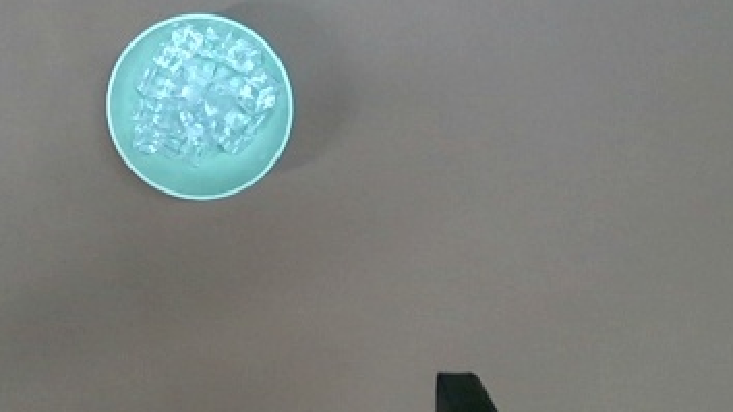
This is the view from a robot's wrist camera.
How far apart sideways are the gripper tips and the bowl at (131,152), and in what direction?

Left 0.074m.

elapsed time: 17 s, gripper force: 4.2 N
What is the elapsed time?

17 s

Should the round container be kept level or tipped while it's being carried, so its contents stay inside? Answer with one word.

Level

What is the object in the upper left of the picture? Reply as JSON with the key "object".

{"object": "a light teal bowl holding clear, shiny pieces"}

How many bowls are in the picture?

There is one bowl.

